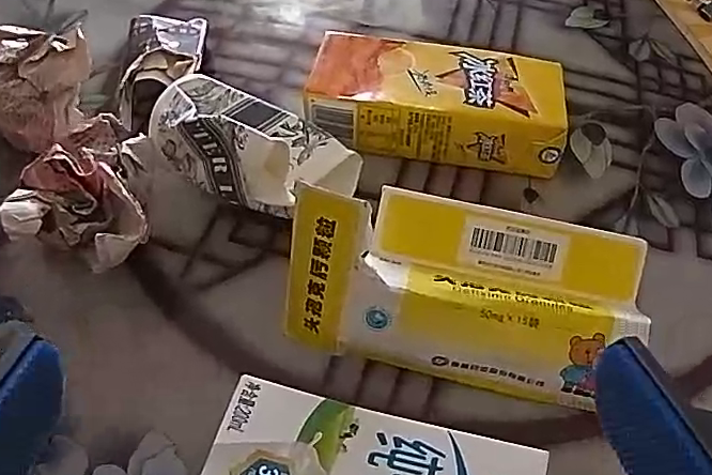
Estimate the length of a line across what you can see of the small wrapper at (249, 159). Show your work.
Real span ≈ 5.1 cm
Opposite edges: (231, 203), (273, 106)
Apparent span = √((273 − 231)² + (203 − 106)²) = 106 px
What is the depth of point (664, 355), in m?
0.259
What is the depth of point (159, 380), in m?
0.258
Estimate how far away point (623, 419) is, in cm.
9.8
